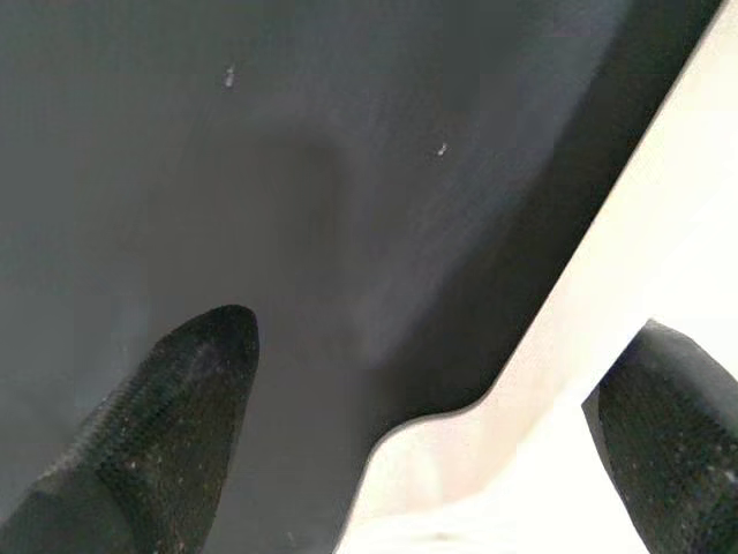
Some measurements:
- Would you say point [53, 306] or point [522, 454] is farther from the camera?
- Point [53, 306].
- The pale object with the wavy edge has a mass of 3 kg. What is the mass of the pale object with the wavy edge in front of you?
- Its mass is 3 kg.
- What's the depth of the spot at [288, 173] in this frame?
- 11.6 centimetres.
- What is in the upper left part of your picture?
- It is a smooth dark grey surface with a small pale mark on it.
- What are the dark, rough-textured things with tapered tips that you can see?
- Your gripper's fingers
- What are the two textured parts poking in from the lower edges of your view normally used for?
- They are normally used for gripping and holding objects.
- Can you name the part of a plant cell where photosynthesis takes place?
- The chloroplast
